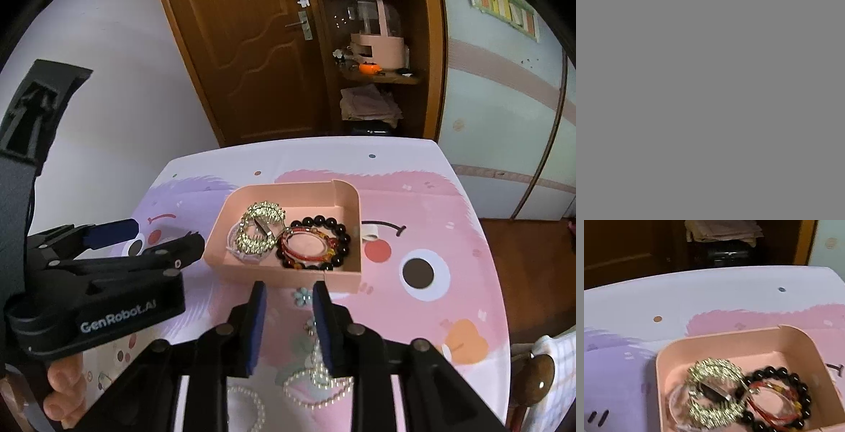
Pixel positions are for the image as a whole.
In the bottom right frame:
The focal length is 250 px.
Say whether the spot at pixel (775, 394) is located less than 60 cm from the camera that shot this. yes
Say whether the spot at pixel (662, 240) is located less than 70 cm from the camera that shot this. no
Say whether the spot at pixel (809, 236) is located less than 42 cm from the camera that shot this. no
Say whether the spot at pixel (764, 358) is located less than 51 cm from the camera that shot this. yes
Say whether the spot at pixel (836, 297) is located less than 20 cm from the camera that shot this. no
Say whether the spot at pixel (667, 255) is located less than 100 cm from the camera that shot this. no
